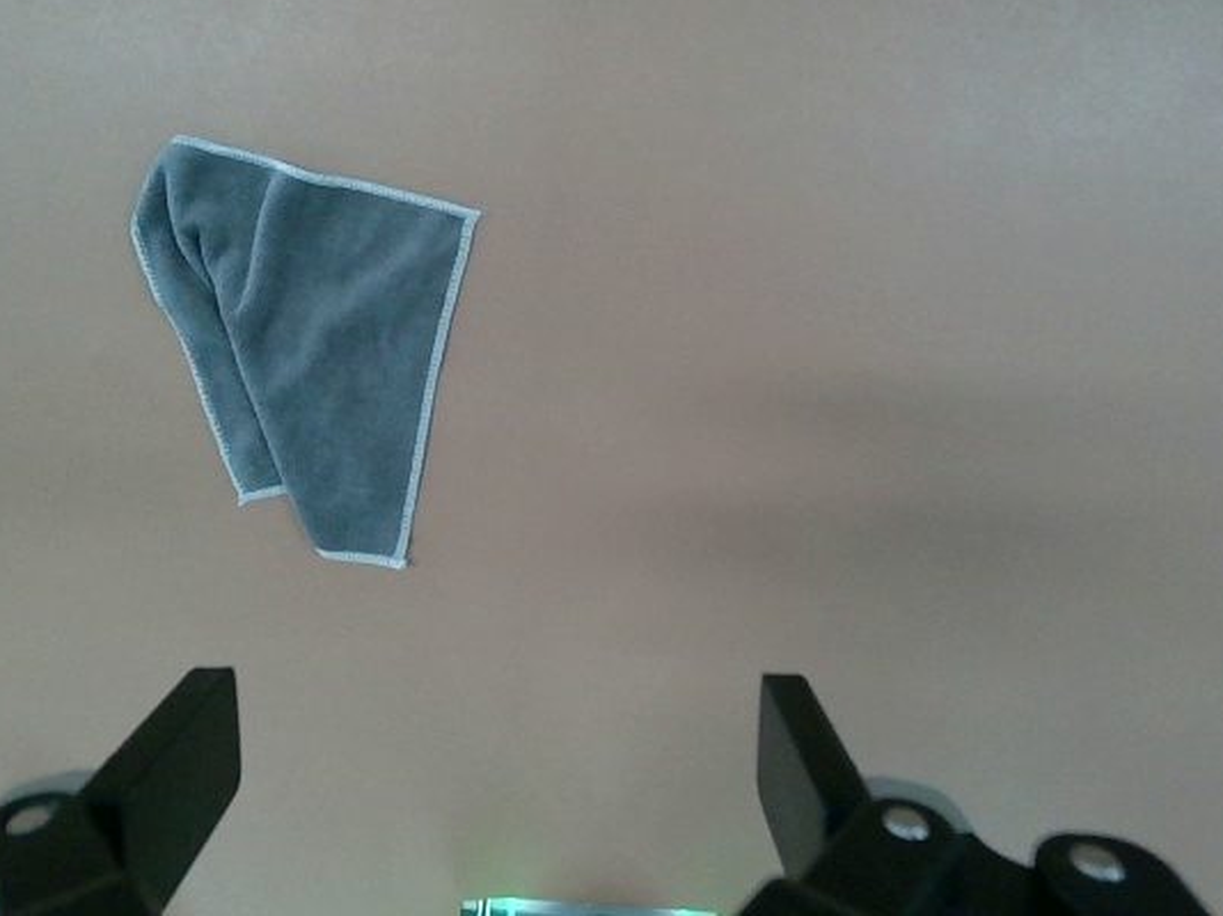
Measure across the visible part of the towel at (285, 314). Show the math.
Physical size ≈ 21.7 cm
Edges: (247, 500), (314, 175)
Size in the image = √((314 - 247)² + (500 - 175)²) = 332 px
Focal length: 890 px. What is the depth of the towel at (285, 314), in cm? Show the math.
Depth = focal length × physical size / size in the image = 890 × 21.7 / 332 = 58.2 cm
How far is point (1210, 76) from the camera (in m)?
0.53
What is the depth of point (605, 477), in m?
0.58
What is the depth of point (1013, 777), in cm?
64.5
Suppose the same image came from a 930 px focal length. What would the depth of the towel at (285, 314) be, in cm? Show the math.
Depth = focal length × physical size / size in the image = 930 × 21.7 / 332 = 60.8 cm
